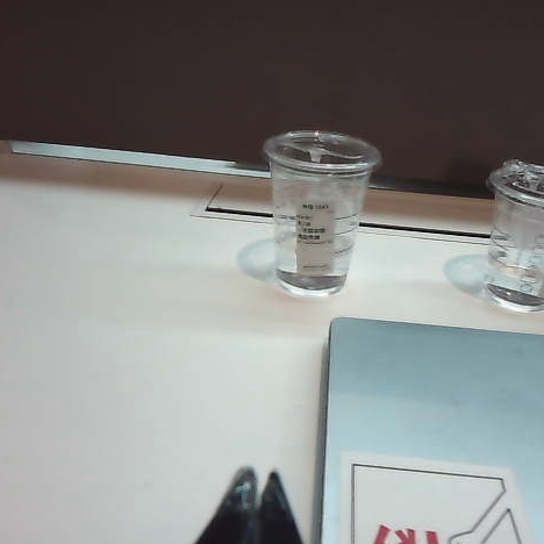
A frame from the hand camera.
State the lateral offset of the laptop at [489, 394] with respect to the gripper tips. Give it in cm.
12 centimeters to the right or so.
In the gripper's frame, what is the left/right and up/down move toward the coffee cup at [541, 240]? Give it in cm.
Aligning the claw with the coffee cup at [541, 240] in the end effector's frame takes 19 centimeters to the right and 10 centimeters down.
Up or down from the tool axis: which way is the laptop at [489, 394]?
In the end effector's frame, the vertical direction toward the laptop at [489, 394] is down.
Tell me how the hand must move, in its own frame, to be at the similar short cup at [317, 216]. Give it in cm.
It's 1 centimeter to the right, 8 centimeters down and 32 centimeters forward.
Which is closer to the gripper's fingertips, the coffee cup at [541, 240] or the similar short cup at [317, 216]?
Go with the similar short cup.
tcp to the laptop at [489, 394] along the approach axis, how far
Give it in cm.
Looks like 19 centimeters.
